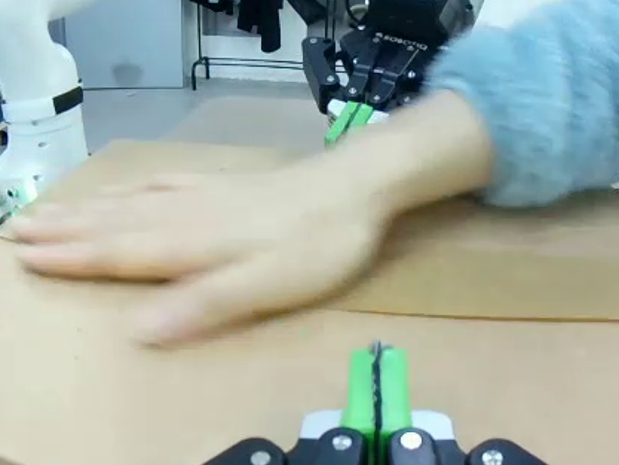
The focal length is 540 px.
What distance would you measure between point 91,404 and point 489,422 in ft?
0.412

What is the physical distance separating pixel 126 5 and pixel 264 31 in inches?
42.02

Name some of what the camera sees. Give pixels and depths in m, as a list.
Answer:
- box wall (541, 413): 0.153 m

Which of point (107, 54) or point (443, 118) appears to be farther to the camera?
point (107, 54)

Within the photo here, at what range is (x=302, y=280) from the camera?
19.9 centimetres

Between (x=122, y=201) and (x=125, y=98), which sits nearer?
(x=122, y=201)

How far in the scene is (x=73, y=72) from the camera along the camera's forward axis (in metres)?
0.638

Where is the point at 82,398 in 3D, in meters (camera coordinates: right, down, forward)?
(-0.074, 0.054, 0.156)

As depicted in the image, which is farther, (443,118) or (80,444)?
(443,118)

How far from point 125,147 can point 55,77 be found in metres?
0.359

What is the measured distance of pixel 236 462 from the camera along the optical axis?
3.82 inches

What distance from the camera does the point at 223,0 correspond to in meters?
3.535

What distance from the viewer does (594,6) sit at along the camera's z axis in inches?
9.67

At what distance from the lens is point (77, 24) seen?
3.619m

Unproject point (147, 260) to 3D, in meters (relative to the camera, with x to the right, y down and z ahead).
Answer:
(-0.065, 0.011, 0.205)

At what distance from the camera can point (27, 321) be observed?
0.608 ft

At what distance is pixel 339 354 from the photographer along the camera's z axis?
0.175 m

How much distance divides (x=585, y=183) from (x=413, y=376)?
0.568ft
